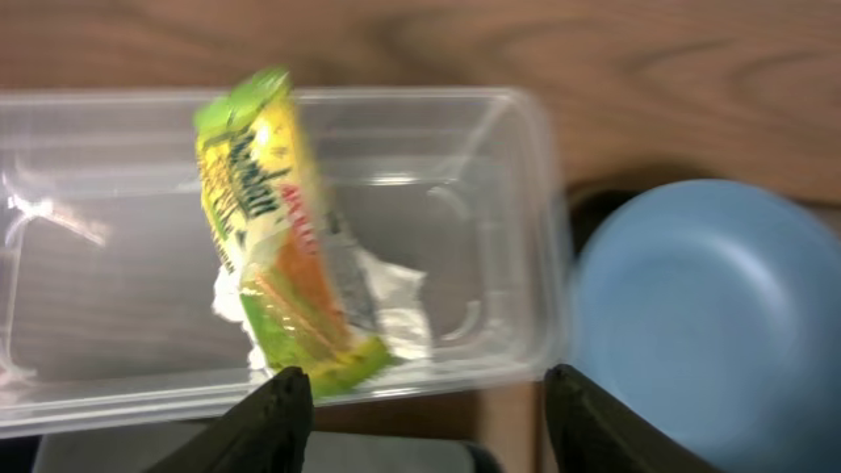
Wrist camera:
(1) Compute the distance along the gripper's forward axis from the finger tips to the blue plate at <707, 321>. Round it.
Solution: about 7 inches
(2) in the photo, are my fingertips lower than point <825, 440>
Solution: no
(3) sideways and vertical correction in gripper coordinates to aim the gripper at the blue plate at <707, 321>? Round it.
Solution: right: 8 inches; down: 4 inches
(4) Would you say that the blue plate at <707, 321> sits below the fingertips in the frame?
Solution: no
